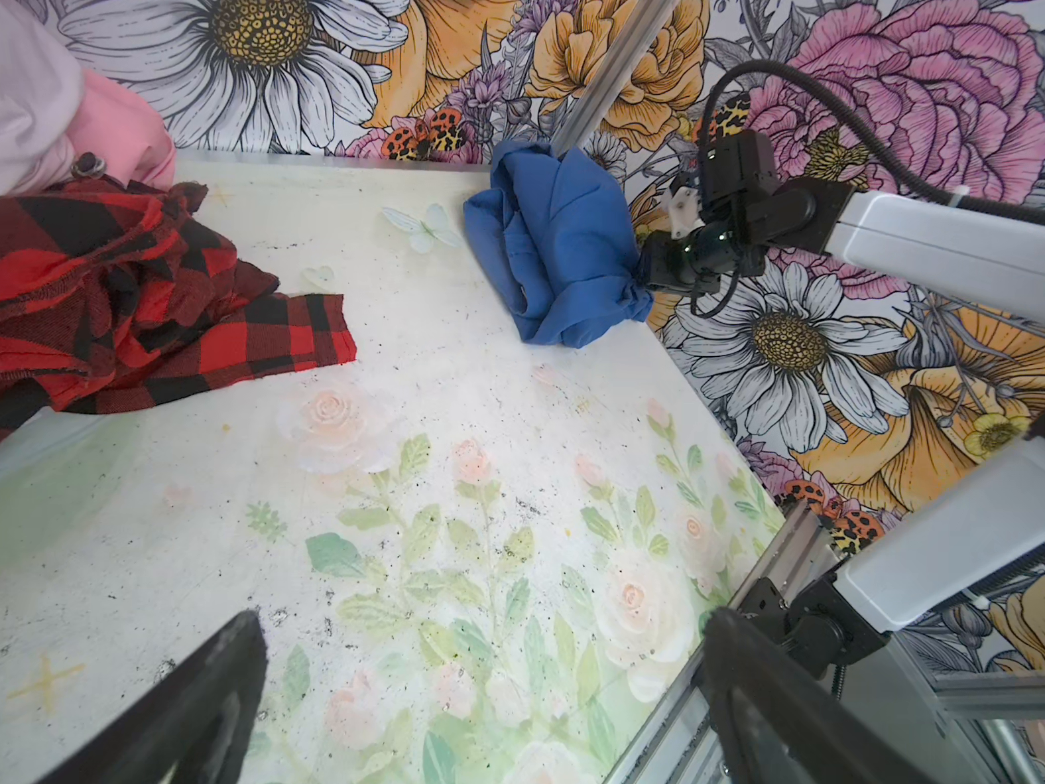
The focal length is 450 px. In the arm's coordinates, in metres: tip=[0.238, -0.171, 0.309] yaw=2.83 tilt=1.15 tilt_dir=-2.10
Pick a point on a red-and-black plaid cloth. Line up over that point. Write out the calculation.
Red-and-black plaid cloth: pixel (107, 338)
Going straight down, the gripper lands at: (298, 713)
Error right in the image ≈ -0.167 m
Error up in the image ≈ 0.177 m
Image right, in the arm's axes = (cos(yaw), sin(yaw)) = (cos(2.83), sin(2.83)) = (-0.952, 0.307)
Image up, in the arm's axes = (-sin(yaw), cos(yaw)) = (-0.307, -0.952)
Move = error right * image right + error up * image up = -0.167 * (-0.952, 0.307) + 0.177 * (-0.307, -0.952) = (0.105, -0.220) m
Target = tip + move = (0.238, -0.171) + (0.105, -0.220) = (0.343, -0.391) m
Length of the move = sqrt(0.105^2 + (-0.220)^2) = 0.244 m
Lined up already (within 0.02 m)? 0.244 >= 0.02, so no
